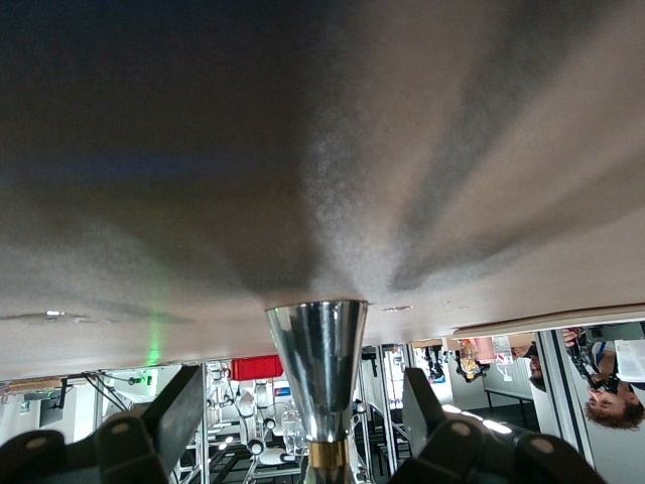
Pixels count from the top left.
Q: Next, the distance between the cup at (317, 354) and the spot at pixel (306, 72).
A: 12.3 cm
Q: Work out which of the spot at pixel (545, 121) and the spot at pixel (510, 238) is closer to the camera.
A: the spot at pixel (545, 121)
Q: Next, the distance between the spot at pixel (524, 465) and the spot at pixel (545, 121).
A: 9.0 cm
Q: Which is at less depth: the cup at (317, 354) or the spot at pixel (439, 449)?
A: the spot at pixel (439, 449)
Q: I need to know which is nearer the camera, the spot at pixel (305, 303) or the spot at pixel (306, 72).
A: the spot at pixel (306, 72)
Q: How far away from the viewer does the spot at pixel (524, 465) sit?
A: 9.4 cm
